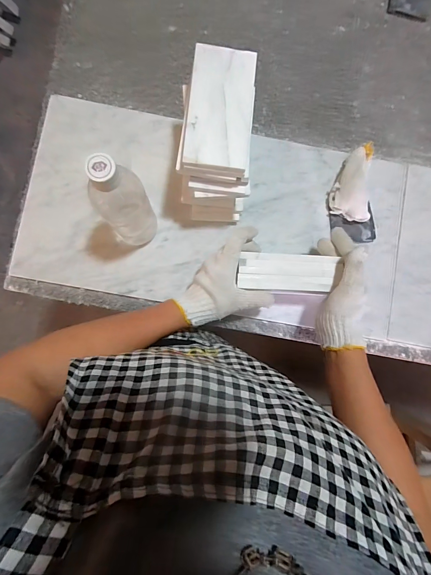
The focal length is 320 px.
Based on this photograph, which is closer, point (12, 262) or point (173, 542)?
point (173, 542)

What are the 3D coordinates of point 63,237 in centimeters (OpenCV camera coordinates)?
(-23.9, -7.9, 49.6)

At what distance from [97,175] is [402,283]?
49.5cm

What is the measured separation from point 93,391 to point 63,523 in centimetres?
7.5

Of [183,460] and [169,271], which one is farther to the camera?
[169,271]

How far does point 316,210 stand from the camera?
52.8 centimetres

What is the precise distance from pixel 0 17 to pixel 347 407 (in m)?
1.881

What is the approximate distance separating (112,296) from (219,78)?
0.337m

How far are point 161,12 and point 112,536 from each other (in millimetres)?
742

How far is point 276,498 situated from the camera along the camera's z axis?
0.181 meters

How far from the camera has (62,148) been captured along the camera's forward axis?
0.513 metres

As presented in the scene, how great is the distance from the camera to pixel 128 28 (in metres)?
0.560

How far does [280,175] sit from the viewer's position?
1.714 feet

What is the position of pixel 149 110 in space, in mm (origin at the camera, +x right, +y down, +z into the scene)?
(-114, -303, 540)

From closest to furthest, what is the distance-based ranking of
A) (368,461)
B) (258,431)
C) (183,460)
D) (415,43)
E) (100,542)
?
(100,542) < (183,460) < (258,431) < (368,461) < (415,43)

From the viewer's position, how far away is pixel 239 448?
0.182 metres

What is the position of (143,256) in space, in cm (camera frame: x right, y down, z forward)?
(-11.5, -5.0, 50.3)

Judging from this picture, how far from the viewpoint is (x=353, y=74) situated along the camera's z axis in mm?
568

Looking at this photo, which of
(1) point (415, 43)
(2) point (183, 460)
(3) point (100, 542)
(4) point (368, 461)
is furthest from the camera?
(1) point (415, 43)

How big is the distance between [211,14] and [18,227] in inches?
19.66

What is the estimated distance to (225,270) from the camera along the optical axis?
42.8 centimetres

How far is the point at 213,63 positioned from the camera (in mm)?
382
